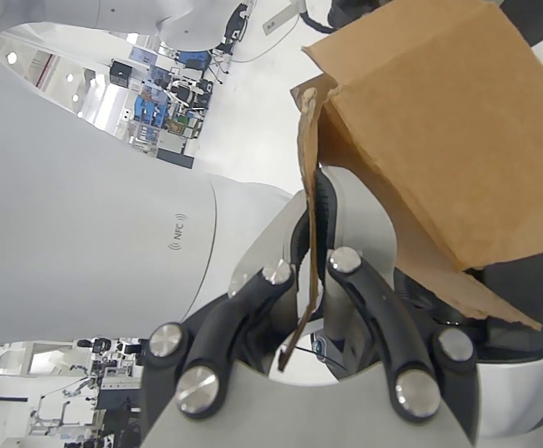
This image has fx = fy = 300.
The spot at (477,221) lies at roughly 9.4 cm from the camera.
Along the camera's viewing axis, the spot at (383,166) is 9.8 cm out.
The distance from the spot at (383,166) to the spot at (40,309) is 30.4 cm.
